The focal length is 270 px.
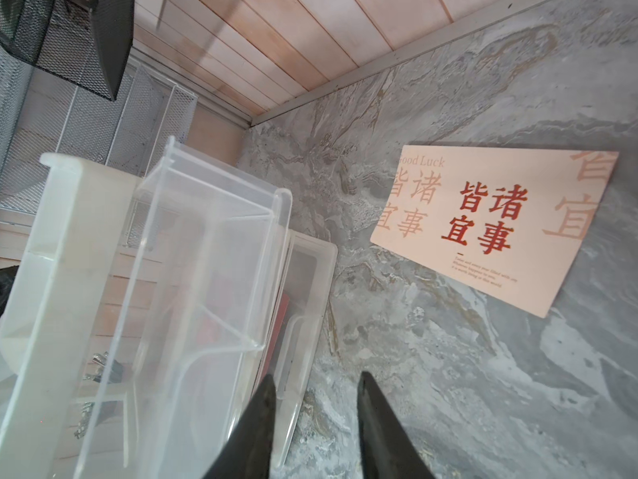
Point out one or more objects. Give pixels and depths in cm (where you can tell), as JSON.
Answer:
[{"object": "beige postcard", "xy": [489, 224], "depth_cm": 18.8}, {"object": "desk", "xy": [573, 394], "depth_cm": 13.9}, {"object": "clear drawer", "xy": [199, 231]}]

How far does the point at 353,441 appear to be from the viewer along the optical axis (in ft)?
0.773

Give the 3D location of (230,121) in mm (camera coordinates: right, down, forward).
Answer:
(-228, -282, 687)

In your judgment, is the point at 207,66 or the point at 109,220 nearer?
the point at 109,220

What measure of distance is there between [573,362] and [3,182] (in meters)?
0.787

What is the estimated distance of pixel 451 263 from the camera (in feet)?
0.653

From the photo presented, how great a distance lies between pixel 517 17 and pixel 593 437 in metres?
0.262

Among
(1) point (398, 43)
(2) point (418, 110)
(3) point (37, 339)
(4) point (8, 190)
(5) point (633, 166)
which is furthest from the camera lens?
(4) point (8, 190)

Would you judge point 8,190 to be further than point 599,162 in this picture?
Yes

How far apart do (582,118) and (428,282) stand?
0.440 feet

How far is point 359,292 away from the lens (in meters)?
0.269

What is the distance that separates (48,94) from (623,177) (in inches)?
30.34

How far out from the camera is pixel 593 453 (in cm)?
13.0

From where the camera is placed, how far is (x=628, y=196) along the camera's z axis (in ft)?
0.455

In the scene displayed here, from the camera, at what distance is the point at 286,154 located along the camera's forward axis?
481 mm

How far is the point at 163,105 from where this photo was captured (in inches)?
22.74

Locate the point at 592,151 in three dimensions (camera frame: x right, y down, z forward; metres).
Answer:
(0.156, -0.047, 0.153)

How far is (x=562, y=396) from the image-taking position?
14.2cm
